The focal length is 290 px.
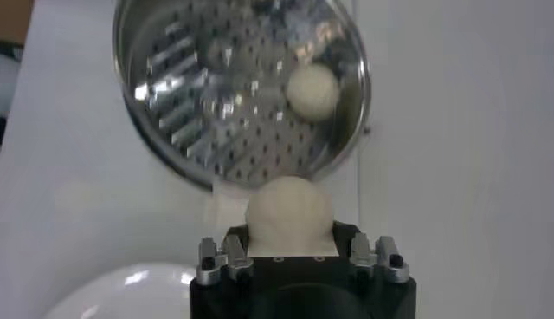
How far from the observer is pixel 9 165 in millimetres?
394

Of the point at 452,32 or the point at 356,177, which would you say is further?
the point at 452,32

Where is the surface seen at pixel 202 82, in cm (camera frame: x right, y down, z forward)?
(-9.7, -10.0, 35.7)

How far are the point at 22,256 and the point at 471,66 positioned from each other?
98.2cm

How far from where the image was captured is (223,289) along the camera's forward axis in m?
0.14

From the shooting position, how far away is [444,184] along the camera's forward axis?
630 millimetres

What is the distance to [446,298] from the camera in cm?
56.9

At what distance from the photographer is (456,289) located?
1.924ft

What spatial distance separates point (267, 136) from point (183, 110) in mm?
108

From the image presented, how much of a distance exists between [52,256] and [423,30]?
2.802ft

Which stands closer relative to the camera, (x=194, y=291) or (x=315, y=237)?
(x=194, y=291)

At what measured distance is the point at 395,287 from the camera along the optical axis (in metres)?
0.14

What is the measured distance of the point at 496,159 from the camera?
2.305ft

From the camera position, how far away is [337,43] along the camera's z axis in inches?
15.45

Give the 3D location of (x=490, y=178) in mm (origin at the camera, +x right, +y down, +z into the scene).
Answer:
(505, 36, 684)

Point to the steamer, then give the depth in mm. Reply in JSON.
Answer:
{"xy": [191, 96], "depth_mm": 349}

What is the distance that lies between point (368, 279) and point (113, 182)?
418 mm

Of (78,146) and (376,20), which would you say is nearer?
(78,146)
